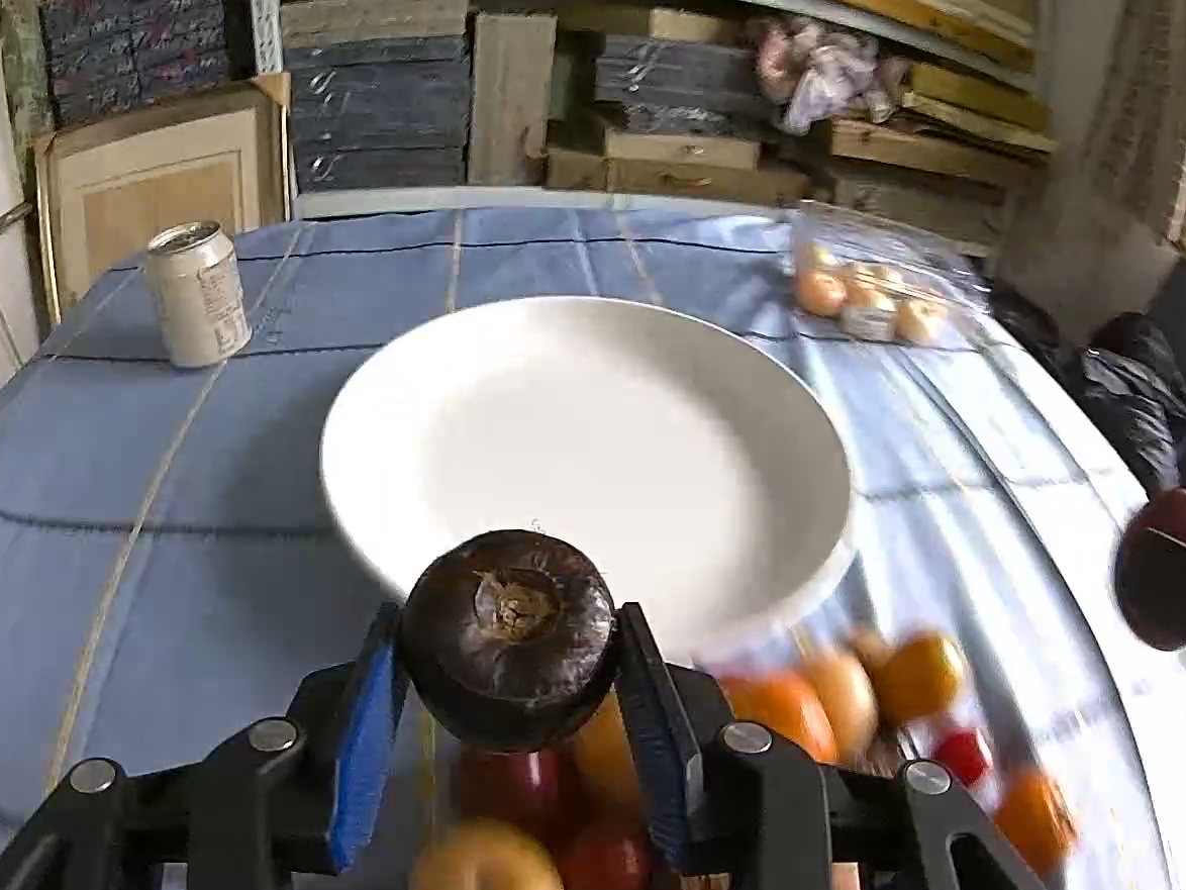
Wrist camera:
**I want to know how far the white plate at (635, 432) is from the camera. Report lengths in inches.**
13.2 inches

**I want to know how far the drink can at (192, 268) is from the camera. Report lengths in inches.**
13.5 inches

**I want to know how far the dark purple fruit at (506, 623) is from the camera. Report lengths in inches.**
4.1 inches

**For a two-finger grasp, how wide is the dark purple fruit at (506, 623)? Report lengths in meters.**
0.036 meters

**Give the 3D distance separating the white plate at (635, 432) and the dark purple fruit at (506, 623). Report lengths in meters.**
0.244 meters

